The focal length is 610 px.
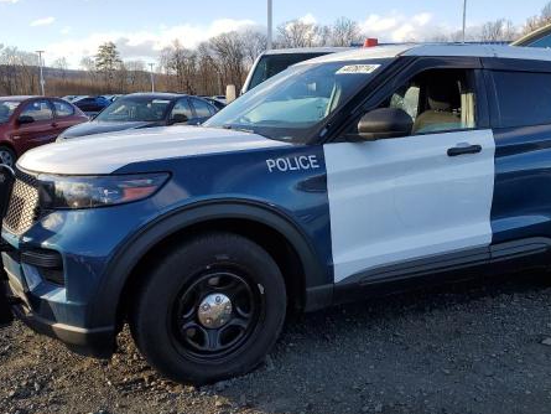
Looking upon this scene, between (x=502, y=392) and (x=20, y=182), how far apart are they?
9.24 ft

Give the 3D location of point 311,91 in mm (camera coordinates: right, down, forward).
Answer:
(236, -758, 3975)

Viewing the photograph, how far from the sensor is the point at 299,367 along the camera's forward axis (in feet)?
11.5

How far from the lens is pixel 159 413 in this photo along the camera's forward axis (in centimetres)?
304

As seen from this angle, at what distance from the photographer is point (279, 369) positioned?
3.48 m

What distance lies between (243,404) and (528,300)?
2.57 meters

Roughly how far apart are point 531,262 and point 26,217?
128 inches

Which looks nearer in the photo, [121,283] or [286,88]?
[121,283]

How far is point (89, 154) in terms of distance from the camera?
3.18m

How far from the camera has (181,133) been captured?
3.74 meters

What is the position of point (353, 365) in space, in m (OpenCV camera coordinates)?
(0.46, 0.92, 3.53)

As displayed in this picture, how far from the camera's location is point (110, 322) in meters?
2.94

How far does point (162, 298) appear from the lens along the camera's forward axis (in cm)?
302

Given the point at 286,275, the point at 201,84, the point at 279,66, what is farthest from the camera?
the point at 201,84

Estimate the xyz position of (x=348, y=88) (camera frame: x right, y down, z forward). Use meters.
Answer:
(0.44, -0.71, 3.65)

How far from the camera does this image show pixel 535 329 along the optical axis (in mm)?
4039

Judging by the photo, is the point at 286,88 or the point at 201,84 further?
the point at 201,84

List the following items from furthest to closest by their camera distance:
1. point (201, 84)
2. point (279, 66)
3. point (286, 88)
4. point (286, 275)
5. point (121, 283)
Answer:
point (201, 84)
point (279, 66)
point (286, 88)
point (286, 275)
point (121, 283)

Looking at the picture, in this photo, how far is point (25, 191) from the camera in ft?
10.6

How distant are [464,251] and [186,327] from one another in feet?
6.01

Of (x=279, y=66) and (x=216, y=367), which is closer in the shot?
(x=216, y=367)

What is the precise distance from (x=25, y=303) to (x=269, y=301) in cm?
125

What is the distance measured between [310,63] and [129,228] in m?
2.11
